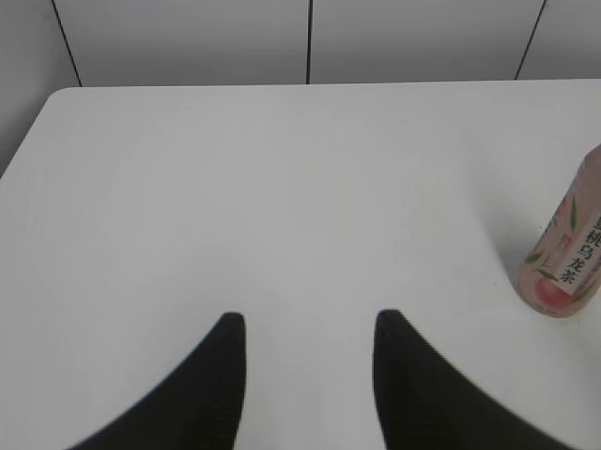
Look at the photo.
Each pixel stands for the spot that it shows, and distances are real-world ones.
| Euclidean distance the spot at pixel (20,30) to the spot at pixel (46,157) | 20 centimeters |
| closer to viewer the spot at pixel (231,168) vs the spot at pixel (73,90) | the spot at pixel (231,168) |
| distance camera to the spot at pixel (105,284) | 44 centimeters |
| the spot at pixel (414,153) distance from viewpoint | 60 centimeters |
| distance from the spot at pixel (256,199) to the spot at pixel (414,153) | 22 centimeters |
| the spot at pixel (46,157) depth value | 58 centimeters |
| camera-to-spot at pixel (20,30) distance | 63 centimeters |
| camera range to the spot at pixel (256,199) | 53 centimeters |
